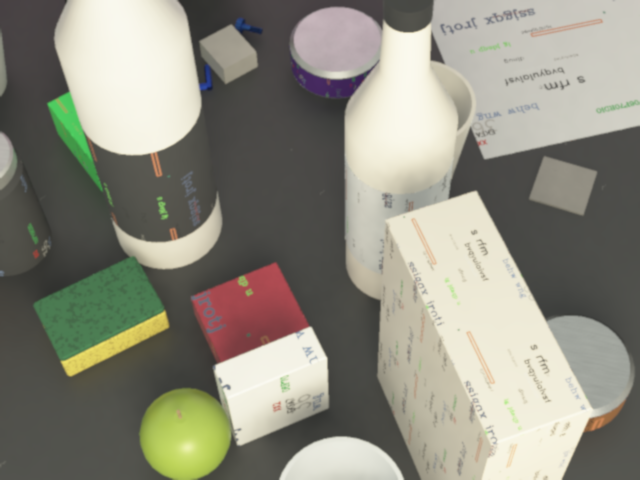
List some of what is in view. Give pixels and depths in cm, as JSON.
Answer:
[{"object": "bottle", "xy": [395, 139], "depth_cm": 72.4}, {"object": "tile", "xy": [563, 185], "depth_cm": 94.4}]

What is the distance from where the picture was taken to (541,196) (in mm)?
938

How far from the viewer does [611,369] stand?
816mm

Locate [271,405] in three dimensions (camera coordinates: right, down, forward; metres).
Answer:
(-0.034, 0.118, 0.794)

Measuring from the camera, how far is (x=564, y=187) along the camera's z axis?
0.943m

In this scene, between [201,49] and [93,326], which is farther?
[201,49]

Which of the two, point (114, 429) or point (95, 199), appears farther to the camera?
point (95, 199)

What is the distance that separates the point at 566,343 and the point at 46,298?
1.299 feet

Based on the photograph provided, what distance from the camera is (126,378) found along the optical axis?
85.9 centimetres

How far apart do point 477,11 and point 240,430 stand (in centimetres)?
47.9

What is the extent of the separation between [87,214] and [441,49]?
356mm

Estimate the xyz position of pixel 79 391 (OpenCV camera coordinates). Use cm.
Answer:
(-18.4, 11.6, 85.4)

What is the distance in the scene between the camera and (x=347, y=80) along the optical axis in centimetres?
97.8

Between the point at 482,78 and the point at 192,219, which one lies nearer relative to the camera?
the point at 192,219

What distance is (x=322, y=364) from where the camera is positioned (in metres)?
0.776

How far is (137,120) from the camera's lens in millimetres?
749

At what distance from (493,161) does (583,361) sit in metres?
0.216

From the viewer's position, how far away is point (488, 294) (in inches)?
25.20
